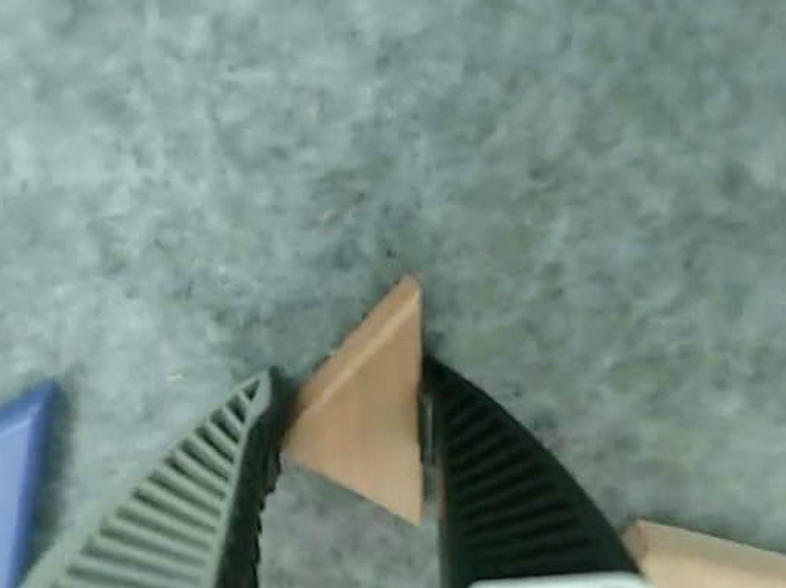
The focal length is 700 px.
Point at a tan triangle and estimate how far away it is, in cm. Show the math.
Pixel: (369, 426)
Endpoints: (296, 402), (418, 401)
Size in the image = √((418 - 296)² + (402 - 401)²) = 122 px
Actual size ≈ 1.9 cm
Depth = focal length × actual size / size in the image = 700 × 1.9 / 122 = 10.9 cm
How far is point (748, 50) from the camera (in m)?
0.09
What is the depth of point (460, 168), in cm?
10.0
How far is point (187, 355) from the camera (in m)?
0.11
